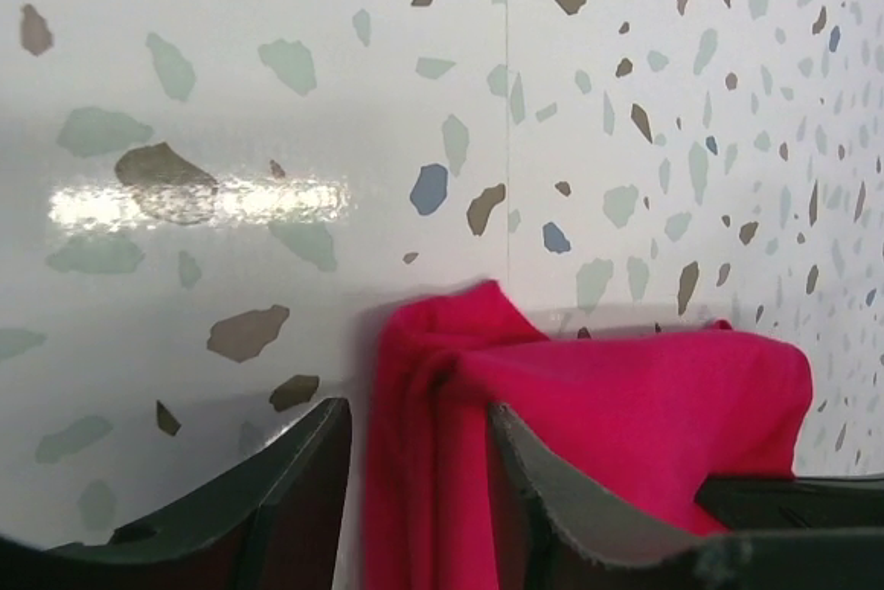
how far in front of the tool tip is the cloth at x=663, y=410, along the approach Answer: 0.039 meters
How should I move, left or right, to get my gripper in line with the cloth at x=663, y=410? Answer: right
